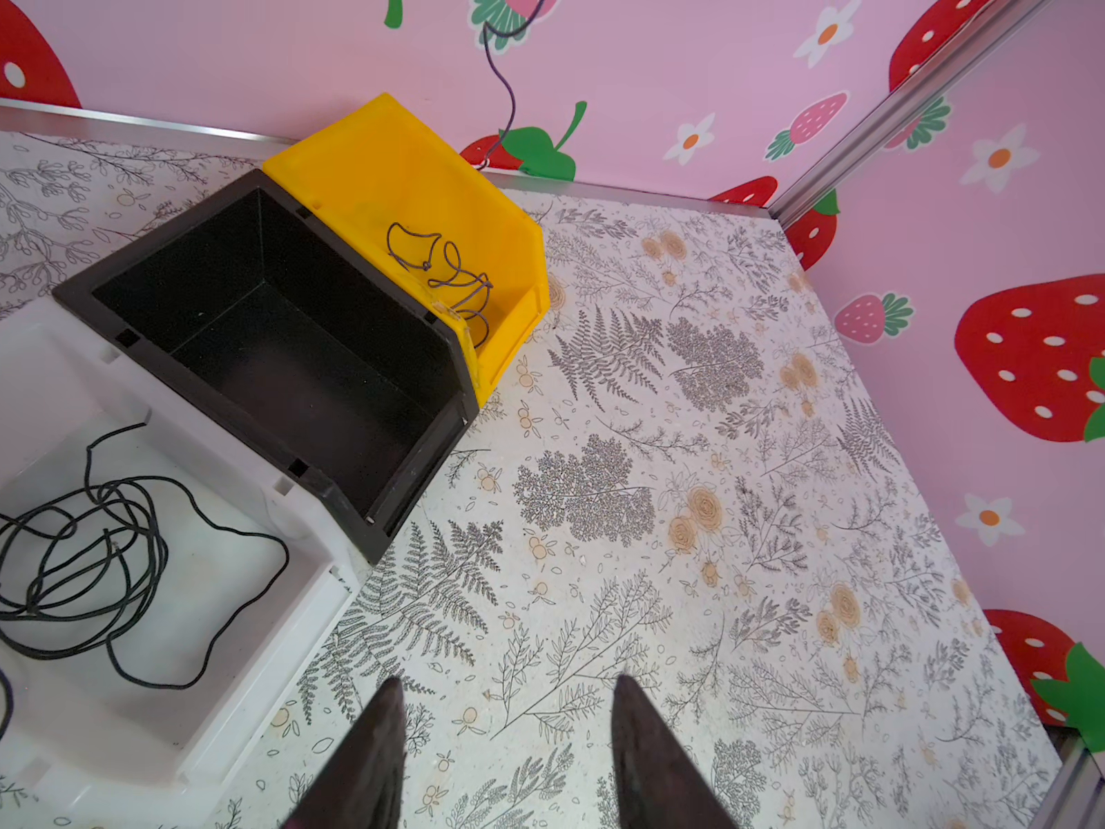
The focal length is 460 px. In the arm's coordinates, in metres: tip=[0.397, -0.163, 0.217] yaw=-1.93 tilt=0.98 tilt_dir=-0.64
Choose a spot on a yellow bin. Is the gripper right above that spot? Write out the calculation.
Yellow bin: at (356, 157)
Where the gripper would land: (367, 690)
Error right in the picture ≈ -0.055 m
Error up in the picture ≈ 0.304 m
Picture right, in the arm's axes = (cos(yaw), sin(yaw)) = (cos(-1.93), sin(-1.93)) = (-0.352, -0.936)
Picture up, in the arm's axes = (-sin(yaw), cos(yaw)) = (0.936, -0.352)
Move = error right * picture right + error up * picture up = -0.055 * (-0.352, -0.936) + 0.304 * (0.936, -0.352) = (0.304, -0.056) m
New position = tip + move = (0.397, -0.163) + (0.304, -0.056) = (0.701, -0.219) m
Length of the move = sqrt(0.304^2 + (-0.056)^2) = 0.309 m
Lined up (within 0.02 m)? 0.309 >= 0.02, so no
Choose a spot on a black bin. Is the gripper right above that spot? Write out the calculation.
Black bin: at (77, 291)
Where the gripper would land: (367, 690)
Error right in the picture ≈ -0.153 m
Error up in the picture ≈ 0.149 m
Picture right, in the arm's axes = (cos(yaw), sin(yaw)) = (cos(-1.93), sin(-1.93)) = (-0.352, -0.936)
Picture up, in the arm's axes = (-sin(yaw), cos(yaw)) = (0.936, -0.352)
Move = error right * picture right + error up * picture up = -0.153 * (-0.352, -0.936) + 0.149 * (0.936, -0.352) = (0.193, 0.091) m
New position = tip + move = (0.397, -0.163) + (0.193, 0.091) = (0.590, -0.072) m
Length of the move = sqrt(0.193^2 + 0.091^2) = 0.213 m
Lined up (within 0.02 m)? 0.213 >= 0.02, so no
